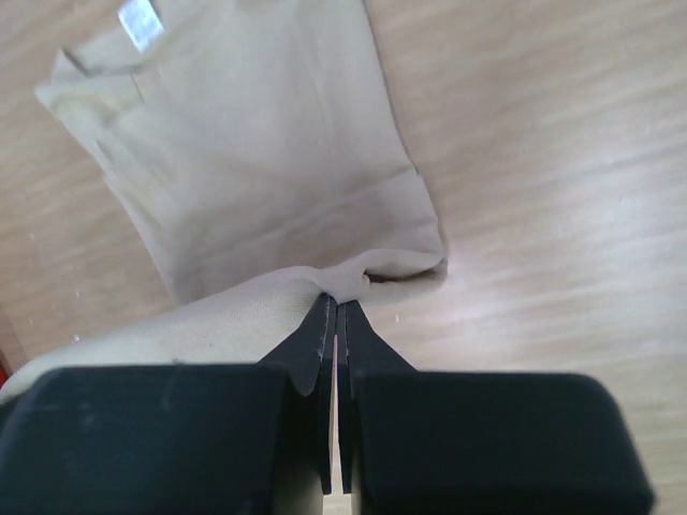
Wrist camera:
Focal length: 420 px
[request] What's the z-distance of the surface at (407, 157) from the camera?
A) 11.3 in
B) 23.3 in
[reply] A
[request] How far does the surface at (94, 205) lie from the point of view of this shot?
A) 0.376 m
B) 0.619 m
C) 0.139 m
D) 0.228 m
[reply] A
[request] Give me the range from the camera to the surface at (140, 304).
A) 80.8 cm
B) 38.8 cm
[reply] B
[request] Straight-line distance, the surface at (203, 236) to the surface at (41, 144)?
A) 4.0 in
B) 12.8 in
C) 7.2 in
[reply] C
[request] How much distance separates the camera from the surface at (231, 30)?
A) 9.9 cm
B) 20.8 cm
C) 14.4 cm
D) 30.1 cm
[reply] D
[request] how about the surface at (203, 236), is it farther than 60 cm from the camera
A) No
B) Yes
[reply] A
